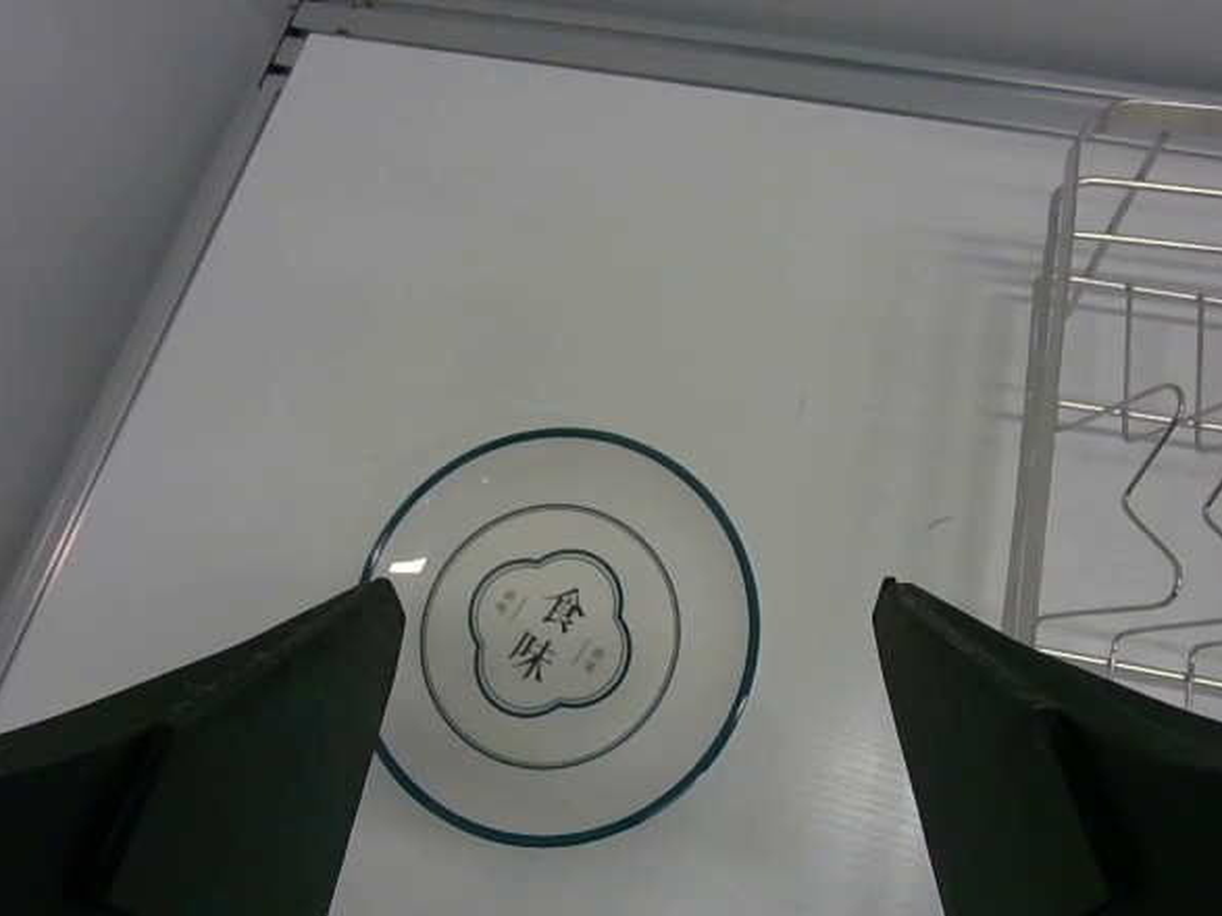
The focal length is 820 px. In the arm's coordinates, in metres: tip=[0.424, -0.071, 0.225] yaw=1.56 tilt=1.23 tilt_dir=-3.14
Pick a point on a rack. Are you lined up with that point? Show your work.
Rack: at (1177, 352)
Where the gripper would land if it went straight down: (684, 717)
Gap right in the picture ~ 0.239 m
Gap up in the picture ~ 0.163 m
Picture right, in the arm's axes = (cos(yaw), sin(yaw)) = (cos(1.56), sin(1.56)) = (0.011, 1.000)
Picture up, in the arm's axes = (-sin(yaw), cos(yaw)) = (-1.000, 0.011)
Move = gap right * picture right + gap up * picture up = 0.239 * (0.011, 1.000) + 0.163 * (-1.000, 0.011) = (-0.160, 0.241) m
New position = tip + move = (0.424, -0.071) + (-0.160, 0.241) = (0.264, 0.170) m
Length of the move = sqrt((-0.160)**2 + 0.241**2) = 0.289 m
Lined up (within 0.02 m)? 0.289 >= 0.02, so no
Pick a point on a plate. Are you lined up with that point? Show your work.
Plate: at (571, 573)
Where the gripper would land if it went straight down: (684, 717)
Gap right in the picture ~ -0.051 m
Gap up in the picture ~ 0.065 m
Picture right, in the arm's axes = (cos(yaw), sin(yaw)) = (cos(1.56), sin(1.56)) = (0.011, 1.000)
Picture up, in the arm's axes = (-sin(yaw), cos(yaw)) = (-1.000, 0.011)
Move = gap right * picture right + gap up * picture up = -0.051 * (0.011, 1.000) + 0.065 * (-1.000, 0.011) = (-0.066, -0.050) m
New position = tip + move = (0.424, -0.071) + (-0.066, -0.050) = (0.358, -0.121) m
Length of the move = sqrt((-0.066)**2 + (-0.050)**2) = 0.083 m
Lined up (within 0.02 m)? 0.083 >= 0.02, so no
